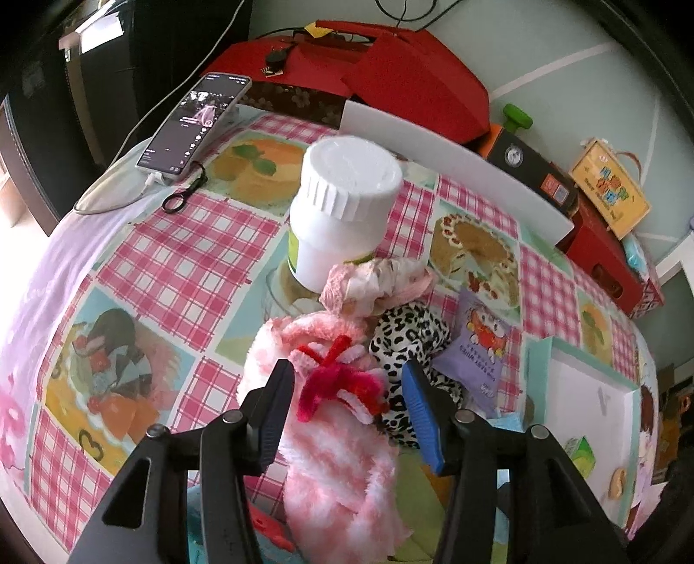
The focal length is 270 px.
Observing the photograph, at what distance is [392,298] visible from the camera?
5.78 inches

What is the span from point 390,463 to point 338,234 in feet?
0.41

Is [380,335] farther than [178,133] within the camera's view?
No

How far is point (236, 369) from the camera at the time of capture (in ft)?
0.52

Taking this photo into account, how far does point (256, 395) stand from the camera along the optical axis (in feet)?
0.29

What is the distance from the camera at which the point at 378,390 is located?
0.413 ft

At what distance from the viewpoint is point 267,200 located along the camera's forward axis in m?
0.22

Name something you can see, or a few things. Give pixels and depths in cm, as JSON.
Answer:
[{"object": "fluffy pink-and-white cloth", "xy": [343, 460], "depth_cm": 11.9}, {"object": "white bottle", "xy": [343, 208], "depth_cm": 11.5}, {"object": "phone", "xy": [195, 122], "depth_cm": 21.3}, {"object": "leopard-print scrunchie", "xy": [412, 334], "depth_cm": 14.8}, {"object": "white board", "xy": [456, 161], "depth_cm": 31.6}, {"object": "red pipe-cleaner bow", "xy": [334, 378], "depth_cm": 11.8}]

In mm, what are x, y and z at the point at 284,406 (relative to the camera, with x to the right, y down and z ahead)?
(-24, 43, 98)

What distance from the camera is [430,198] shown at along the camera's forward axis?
0.877 feet

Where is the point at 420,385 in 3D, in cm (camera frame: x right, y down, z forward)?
(2.8, 3.3, 9.4)

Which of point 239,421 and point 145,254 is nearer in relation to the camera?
point 239,421

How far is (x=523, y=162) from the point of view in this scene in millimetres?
280

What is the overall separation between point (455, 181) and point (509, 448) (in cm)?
32.0

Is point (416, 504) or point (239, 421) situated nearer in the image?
point (239, 421)

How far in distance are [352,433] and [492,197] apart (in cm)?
36.9

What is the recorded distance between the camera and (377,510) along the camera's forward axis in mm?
96
